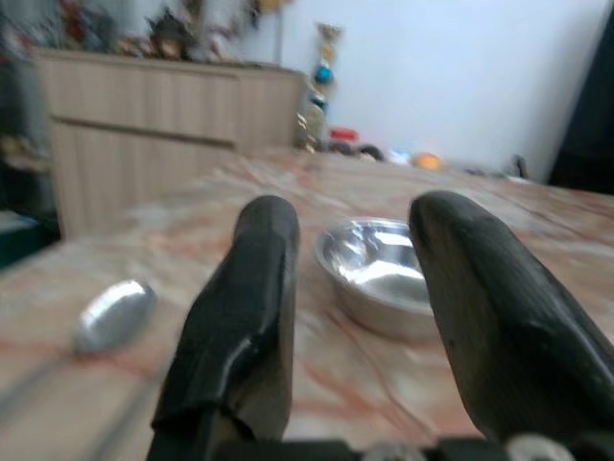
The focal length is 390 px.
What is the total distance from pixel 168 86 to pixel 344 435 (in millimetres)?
894

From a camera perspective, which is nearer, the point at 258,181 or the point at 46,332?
the point at 46,332

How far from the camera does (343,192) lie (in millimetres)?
608

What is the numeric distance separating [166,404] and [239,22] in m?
1.368

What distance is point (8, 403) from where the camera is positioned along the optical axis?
19.9 cm

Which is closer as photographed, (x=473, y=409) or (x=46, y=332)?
(x=473, y=409)

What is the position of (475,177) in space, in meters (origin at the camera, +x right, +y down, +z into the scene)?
(0.349, -0.106, 0.799)

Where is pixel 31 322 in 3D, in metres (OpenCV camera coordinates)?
(-0.186, 0.063, 0.259)

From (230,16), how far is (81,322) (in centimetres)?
114.4

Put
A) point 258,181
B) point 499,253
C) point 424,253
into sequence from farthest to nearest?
point 258,181 → point 424,253 → point 499,253

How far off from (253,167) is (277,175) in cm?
5.6

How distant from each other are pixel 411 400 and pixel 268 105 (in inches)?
37.69

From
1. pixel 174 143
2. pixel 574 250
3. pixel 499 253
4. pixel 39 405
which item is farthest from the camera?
pixel 174 143

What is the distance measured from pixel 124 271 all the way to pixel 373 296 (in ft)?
0.705

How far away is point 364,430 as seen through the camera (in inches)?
8.03

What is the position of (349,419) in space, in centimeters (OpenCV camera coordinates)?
(2.3, 10.4, 21.0)

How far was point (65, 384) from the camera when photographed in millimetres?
213

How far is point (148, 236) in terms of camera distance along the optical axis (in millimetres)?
399

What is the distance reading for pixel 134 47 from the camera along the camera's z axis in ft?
3.015

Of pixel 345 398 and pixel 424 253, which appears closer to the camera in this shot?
pixel 424 253

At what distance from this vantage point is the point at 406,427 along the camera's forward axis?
0.209 m

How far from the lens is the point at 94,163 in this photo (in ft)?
3.424

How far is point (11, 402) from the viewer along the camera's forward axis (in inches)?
7.85
